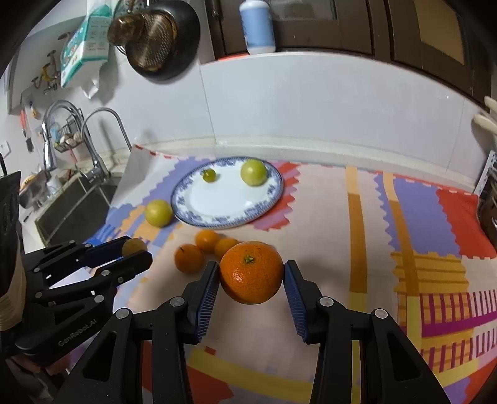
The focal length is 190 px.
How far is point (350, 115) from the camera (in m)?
0.299
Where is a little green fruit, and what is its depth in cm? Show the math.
Pixel: (254, 173)
Endpoints: (240, 172), (266, 172)
Apparent span = 266 − 240 = 26 px
Actual span ≈ 4.8 cm
Depth = focal length × actual span / apparent span = 190 × 4.8 / 26 = 35.1 cm
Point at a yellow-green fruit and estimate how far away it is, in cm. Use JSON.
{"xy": [157, 211], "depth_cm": 29.3}
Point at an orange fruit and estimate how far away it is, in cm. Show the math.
Pixel: (251, 274)
Endpoints: (220, 272), (283, 272)
Apparent span = 283 − 220 = 63 px
Actual span ≈ 3.7 cm
Depth = focal length × actual span / apparent span = 190 × 3.7 / 63 = 11.2 cm
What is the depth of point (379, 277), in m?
0.199
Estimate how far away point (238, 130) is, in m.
0.408
